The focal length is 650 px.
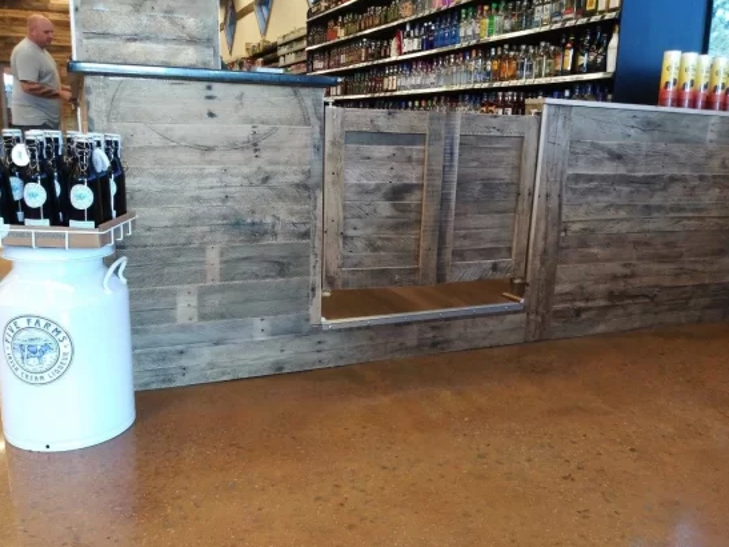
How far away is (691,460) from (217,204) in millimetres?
1988

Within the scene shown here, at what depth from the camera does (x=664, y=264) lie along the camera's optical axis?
148 inches

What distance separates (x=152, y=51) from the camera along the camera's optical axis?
2.59 metres

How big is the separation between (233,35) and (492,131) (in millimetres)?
12505

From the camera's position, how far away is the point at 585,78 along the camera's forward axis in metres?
3.93

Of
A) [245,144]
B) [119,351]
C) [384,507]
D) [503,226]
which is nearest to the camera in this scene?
[384,507]

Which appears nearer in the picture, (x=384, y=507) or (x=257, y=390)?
(x=384, y=507)

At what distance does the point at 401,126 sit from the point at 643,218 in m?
1.57

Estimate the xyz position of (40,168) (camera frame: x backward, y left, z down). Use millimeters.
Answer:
(-2063, 1026, -331)

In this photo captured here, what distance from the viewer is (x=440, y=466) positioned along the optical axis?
83.7 inches

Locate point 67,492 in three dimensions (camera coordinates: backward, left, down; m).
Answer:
(-1.89, 0.87, 0.64)

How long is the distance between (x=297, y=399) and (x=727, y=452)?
5.20ft

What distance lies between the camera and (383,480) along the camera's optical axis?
2.02 metres

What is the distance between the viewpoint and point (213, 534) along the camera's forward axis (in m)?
1.72

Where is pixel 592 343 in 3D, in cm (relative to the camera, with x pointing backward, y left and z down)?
(-350, -122, 37)

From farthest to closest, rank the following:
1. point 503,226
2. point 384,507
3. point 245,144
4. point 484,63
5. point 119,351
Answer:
point 484,63
point 503,226
point 245,144
point 119,351
point 384,507

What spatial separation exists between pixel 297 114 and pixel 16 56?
296 centimetres

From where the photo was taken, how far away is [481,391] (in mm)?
2778

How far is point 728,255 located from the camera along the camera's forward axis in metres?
3.95

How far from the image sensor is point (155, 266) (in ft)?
8.52

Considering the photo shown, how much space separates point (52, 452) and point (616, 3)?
3564 mm

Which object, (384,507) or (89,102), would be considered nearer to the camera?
(384,507)
